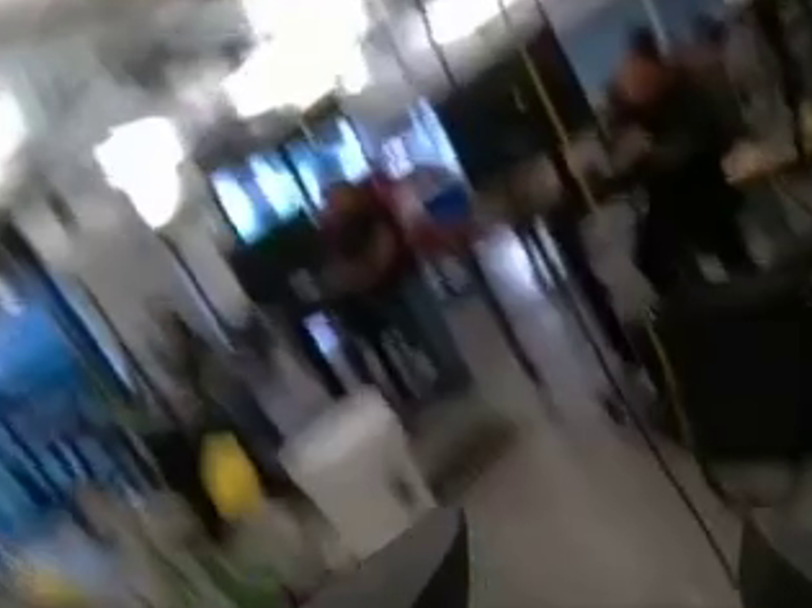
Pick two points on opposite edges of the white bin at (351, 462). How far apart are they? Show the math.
Physical span ~ 38.6 cm
Edge pixels: (318, 505), (405, 441)
Span in pixels = sqrt((405 - 318)**2 + (505 - 441)**2) = 108 px
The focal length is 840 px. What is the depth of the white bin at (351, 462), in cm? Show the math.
Distance from the camera = focal length * physical span / span in pixels = 840 * 38.6 / 108 = 300.2 cm
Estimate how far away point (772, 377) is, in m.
2.408
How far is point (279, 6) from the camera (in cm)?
383.4
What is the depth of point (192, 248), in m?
4.273
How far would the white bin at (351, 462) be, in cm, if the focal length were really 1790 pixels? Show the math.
Distance from the camera = focal length * physical span / span in pixels = 1790 * 38.6 / 108 = 639.8 cm
